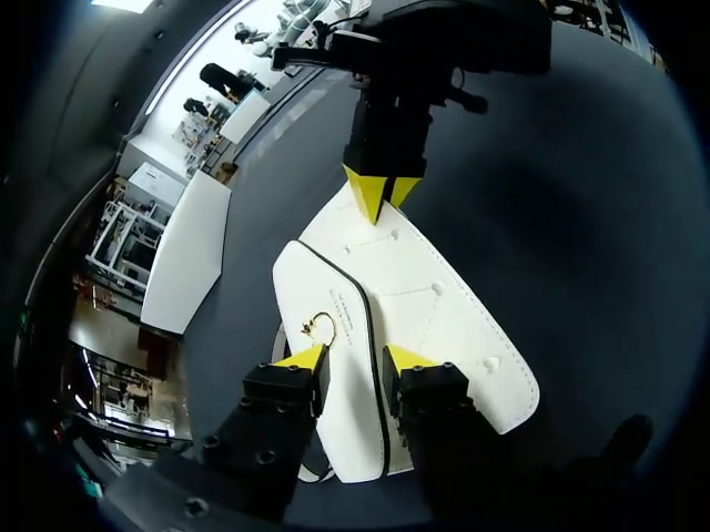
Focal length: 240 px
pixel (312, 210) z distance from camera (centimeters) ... 32
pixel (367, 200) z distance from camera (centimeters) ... 15
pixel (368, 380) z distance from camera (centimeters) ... 12
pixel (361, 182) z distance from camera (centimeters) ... 14
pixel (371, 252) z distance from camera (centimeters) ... 16
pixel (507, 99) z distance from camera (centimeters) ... 18
